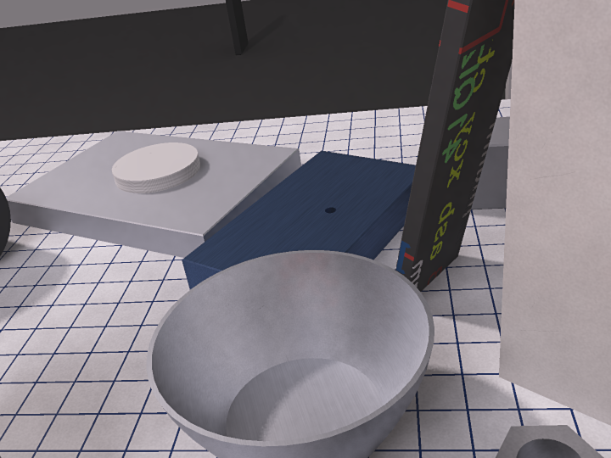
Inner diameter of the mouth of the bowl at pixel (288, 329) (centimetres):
7.8
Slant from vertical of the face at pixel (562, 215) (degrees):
0
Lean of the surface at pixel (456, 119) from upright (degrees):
13
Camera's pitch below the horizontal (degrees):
31
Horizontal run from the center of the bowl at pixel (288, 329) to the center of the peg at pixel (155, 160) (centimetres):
18.9
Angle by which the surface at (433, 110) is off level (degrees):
90
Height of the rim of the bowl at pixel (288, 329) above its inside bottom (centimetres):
3.4
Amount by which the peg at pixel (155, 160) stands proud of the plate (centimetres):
0.7
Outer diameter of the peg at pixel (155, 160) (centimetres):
4.6
